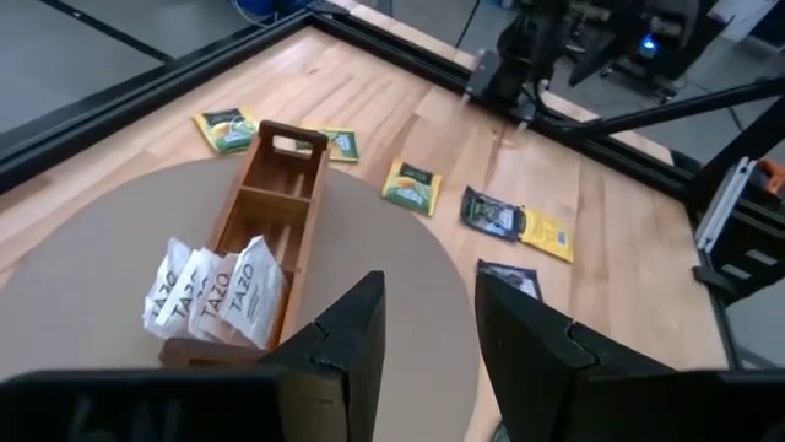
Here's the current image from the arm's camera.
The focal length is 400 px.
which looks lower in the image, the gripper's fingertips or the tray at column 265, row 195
the gripper's fingertips
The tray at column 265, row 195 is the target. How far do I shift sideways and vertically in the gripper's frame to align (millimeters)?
128 mm to the left and 42 mm down
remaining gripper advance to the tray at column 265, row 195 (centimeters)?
25 cm
